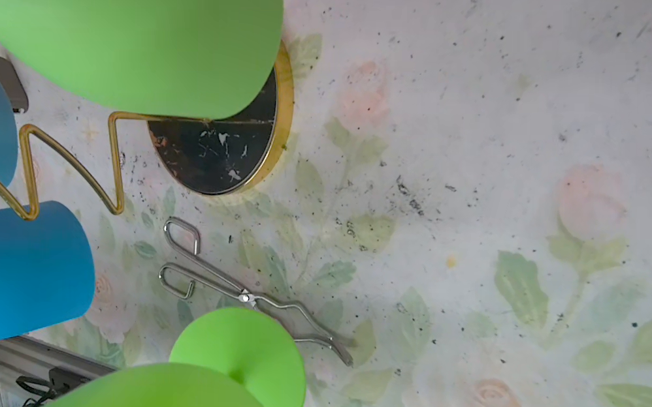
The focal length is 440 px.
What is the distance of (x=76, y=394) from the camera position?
83mm

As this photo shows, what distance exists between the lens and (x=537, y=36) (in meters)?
0.28

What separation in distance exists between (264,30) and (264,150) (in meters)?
0.17

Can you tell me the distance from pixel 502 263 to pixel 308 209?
0.15 metres

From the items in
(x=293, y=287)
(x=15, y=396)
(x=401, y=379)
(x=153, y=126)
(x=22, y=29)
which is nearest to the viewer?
(x=22, y=29)

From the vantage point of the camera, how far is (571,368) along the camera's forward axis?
289 mm

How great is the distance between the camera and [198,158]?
0.39m

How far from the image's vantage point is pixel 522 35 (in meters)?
0.29

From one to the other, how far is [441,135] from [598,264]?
0.12m

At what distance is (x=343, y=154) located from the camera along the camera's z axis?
1.144ft

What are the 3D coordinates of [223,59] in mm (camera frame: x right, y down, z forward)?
(-41, -52, 176)

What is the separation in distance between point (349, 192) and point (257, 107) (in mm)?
97

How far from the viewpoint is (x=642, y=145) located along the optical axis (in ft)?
0.87

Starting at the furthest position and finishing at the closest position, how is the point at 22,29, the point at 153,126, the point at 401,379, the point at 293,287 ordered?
1. the point at 153,126
2. the point at 293,287
3. the point at 401,379
4. the point at 22,29

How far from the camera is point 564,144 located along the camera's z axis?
282 mm

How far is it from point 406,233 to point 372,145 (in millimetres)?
67

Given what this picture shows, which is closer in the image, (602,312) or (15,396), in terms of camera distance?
(602,312)

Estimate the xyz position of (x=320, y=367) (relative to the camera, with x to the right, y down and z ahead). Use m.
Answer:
(-0.006, 0.139, 0.380)

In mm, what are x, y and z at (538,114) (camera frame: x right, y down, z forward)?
(128, -48, 286)

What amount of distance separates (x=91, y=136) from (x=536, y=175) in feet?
1.48

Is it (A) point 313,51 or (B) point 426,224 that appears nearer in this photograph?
(B) point 426,224

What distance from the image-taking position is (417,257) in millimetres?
329

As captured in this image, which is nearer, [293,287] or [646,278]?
[646,278]
